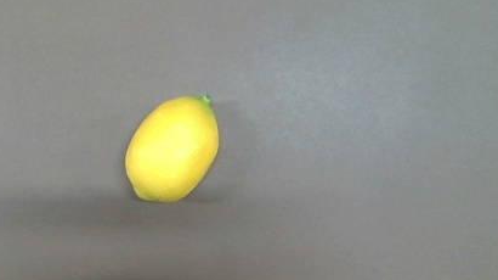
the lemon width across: 68 millimetres
